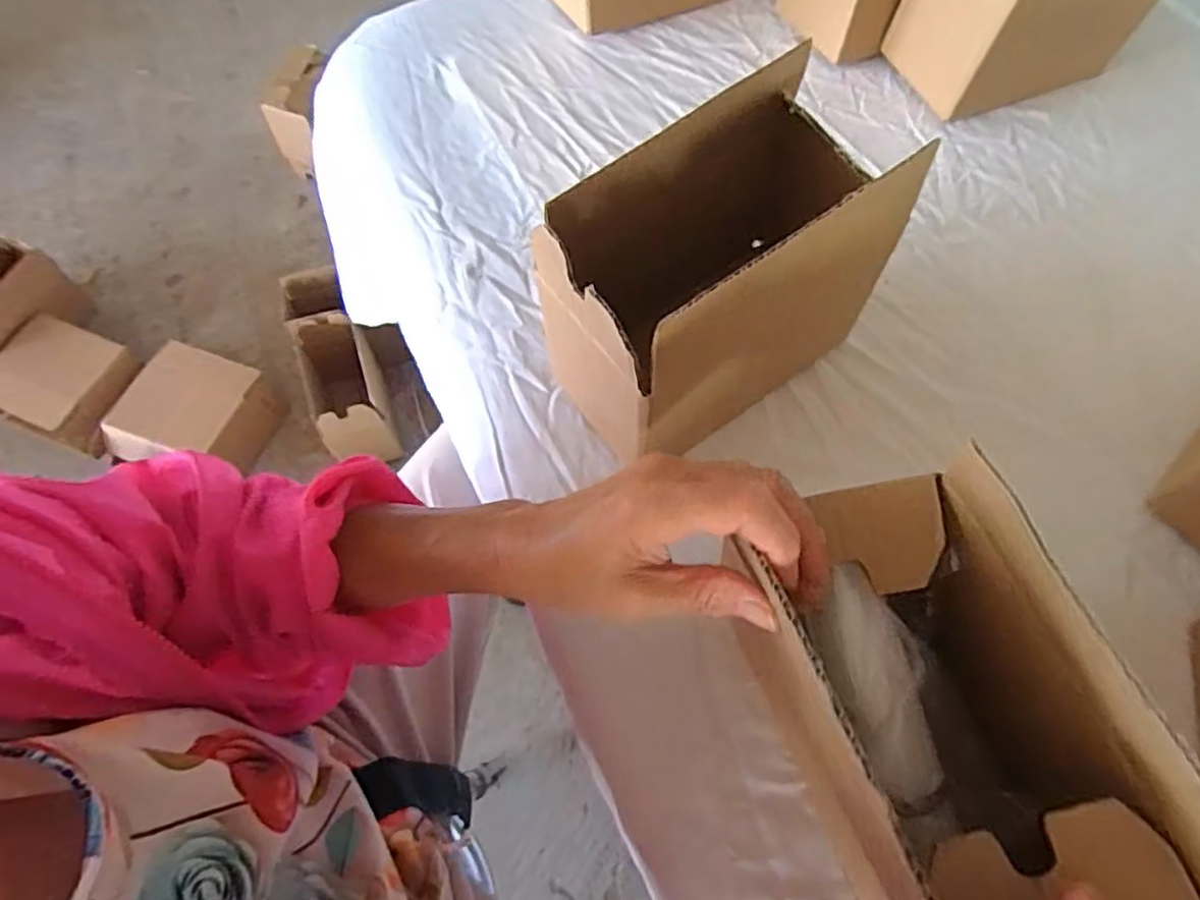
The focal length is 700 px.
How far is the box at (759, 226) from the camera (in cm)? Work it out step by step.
Edge pixels: (569, 400), (939, 140)
Actual span ≈ 24.8 cm
Span in the image = √((939 - 569)² + (400 - 140)²) = 452 px
Depth = focal length · actual span / span in the image = 700 · 24.8 / 452 = 38.4 cm
